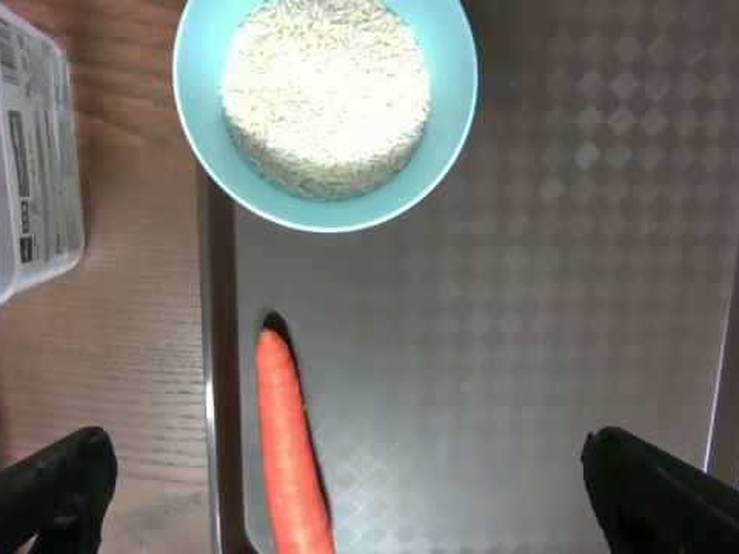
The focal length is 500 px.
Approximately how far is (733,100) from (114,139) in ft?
1.03

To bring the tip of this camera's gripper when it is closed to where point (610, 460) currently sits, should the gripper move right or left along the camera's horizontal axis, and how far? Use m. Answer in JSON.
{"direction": "right", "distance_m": 0.047}

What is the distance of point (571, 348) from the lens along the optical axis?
277 millimetres

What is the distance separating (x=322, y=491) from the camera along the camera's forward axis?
0.28 meters

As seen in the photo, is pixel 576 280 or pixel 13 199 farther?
pixel 576 280

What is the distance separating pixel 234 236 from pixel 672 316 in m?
0.24

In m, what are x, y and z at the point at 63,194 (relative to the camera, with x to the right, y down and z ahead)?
(-0.135, -0.036, 0.215)

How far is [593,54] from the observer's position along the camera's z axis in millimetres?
253

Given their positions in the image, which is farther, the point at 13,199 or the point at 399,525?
the point at 399,525

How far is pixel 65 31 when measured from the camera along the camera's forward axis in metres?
0.23

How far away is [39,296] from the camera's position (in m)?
0.24

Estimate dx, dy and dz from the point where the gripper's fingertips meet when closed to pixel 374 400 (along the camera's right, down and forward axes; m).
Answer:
(0.007, 0.033, 0.175)

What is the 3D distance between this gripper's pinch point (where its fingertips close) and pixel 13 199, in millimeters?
156

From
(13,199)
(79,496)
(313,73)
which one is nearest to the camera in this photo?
(79,496)

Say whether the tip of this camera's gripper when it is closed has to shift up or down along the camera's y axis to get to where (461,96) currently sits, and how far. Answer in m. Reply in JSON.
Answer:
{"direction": "up", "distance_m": 0.110}

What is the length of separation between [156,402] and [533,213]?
8.70 inches

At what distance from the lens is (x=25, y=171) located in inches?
7.10

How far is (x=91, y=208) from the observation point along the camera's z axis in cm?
24.0

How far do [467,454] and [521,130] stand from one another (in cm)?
17.7

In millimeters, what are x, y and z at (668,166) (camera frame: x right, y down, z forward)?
(157, -58, 266)

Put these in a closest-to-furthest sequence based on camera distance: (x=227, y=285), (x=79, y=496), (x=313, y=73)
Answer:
(x=79, y=496) < (x=313, y=73) < (x=227, y=285)

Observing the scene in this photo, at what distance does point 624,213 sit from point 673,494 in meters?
0.23

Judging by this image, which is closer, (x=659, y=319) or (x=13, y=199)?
(x=13, y=199)

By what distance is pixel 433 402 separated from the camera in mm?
274

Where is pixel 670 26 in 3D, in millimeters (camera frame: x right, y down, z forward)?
(151, -126, 255)

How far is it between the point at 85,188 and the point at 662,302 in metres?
0.31

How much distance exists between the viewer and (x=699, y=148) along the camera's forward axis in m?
0.27
